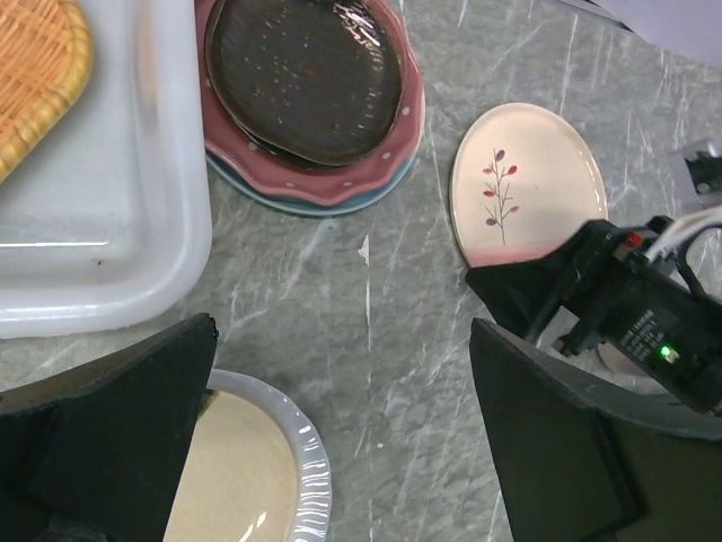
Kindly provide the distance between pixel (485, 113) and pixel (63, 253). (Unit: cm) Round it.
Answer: about 37 cm
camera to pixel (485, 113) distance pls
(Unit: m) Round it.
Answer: about 0.42 m
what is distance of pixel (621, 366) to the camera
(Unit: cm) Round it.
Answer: about 46 cm
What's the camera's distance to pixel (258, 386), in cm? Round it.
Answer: about 29 cm
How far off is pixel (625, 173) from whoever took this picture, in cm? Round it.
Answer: about 52 cm
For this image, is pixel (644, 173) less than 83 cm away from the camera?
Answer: yes
